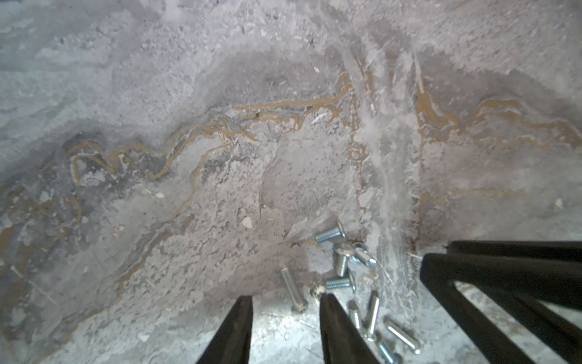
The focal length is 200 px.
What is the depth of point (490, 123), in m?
0.119
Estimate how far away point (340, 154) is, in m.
0.110
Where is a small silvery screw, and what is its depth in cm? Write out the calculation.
Pixel: (342, 282)
Edges: (328, 279), (354, 281)
Size in pixels = sqrt((354 - 328)^2 + (281 - 279)^2) = 26 px
Physical size: about 1.5 cm
Depth = focal length * physical size / size in pixels = 200 * 1.5 / 26 = 11.5 cm
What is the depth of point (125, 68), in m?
0.097
